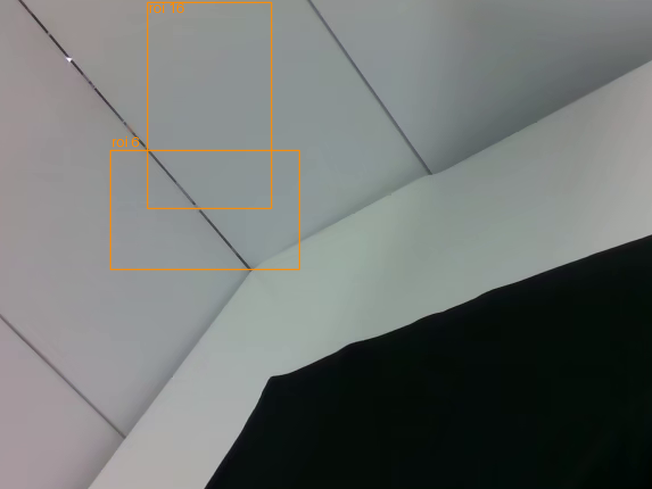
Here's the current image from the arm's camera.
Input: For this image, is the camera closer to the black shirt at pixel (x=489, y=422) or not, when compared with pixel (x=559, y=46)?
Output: Yes.
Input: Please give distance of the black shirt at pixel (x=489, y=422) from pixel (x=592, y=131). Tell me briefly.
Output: About 42.7 centimeters, straight-line.
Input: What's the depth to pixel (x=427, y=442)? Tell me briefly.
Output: Estimated at 49.6 centimeters.
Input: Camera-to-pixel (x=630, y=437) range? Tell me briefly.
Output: 37.9 centimeters or so.
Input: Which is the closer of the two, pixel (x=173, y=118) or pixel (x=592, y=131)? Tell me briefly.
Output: Pixel (x=592, y=131), by the look of it.
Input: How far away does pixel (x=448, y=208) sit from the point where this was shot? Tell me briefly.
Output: Roughly 85.6 centimeters from the viewpoint.
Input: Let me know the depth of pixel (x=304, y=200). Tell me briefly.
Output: I'd estimate 111.2 centimeters.
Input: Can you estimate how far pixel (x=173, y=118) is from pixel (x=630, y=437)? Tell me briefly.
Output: About 87.3 centimeters apart.
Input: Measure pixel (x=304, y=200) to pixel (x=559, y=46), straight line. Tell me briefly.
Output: ~44.4 centimeters
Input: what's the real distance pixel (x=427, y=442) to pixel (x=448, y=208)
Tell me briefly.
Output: 41.3 centimeters
